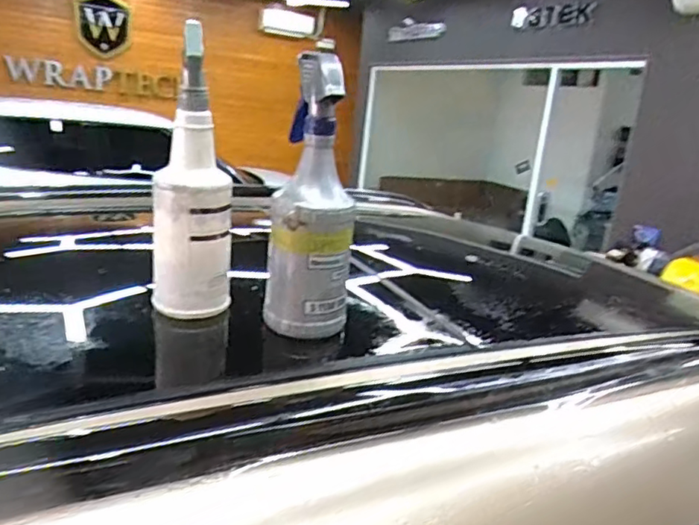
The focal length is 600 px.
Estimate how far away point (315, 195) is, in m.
0.60
